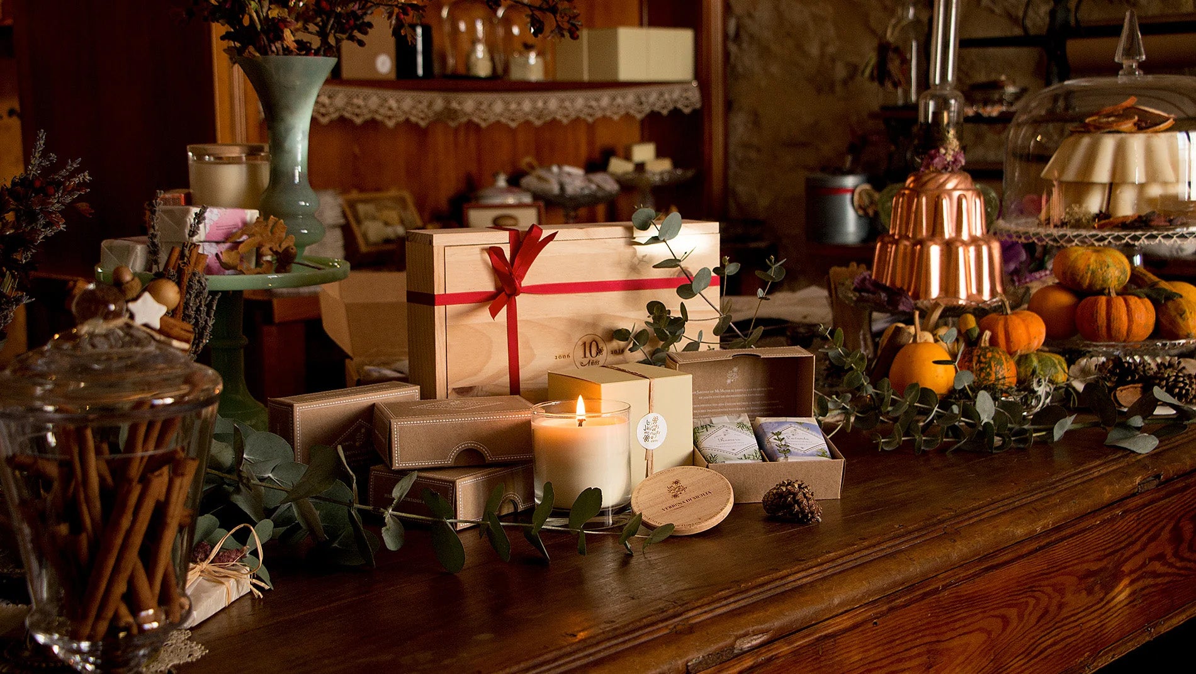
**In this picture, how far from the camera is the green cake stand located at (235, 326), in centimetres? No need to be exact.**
roughly 150 centimetres

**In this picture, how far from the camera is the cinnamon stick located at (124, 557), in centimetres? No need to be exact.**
roughly 103 centimetres

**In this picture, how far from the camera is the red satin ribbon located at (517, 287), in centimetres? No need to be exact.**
roughly 143 centimetres

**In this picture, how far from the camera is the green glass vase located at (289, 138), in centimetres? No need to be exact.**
roughly 161 centimetres

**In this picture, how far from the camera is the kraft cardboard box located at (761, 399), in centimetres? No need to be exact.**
roughly 146 centimetres

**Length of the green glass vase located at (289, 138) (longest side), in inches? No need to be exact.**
roughly 8 inches

